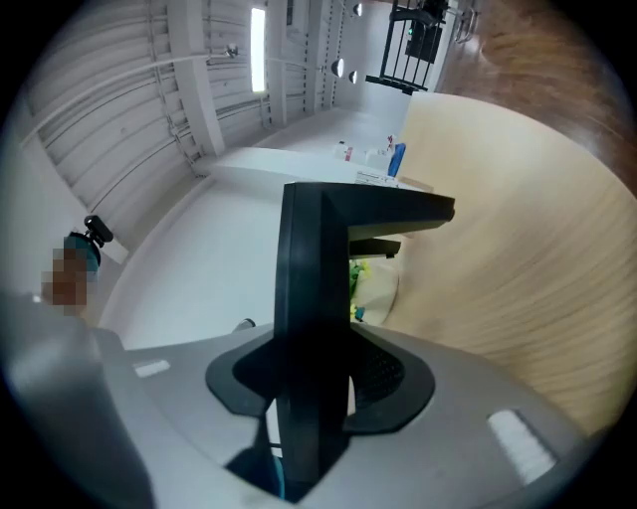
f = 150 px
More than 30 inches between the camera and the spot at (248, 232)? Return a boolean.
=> true
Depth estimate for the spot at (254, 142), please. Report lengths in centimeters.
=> The depth is 233 centimeters.
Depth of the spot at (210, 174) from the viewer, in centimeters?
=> 147 centimeters or so.
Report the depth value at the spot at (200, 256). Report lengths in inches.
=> The camera is 41 inches from the spot at (200, 256).
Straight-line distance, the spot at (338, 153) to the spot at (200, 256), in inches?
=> Close to 74 inches.
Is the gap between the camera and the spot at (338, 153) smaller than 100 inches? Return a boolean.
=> true
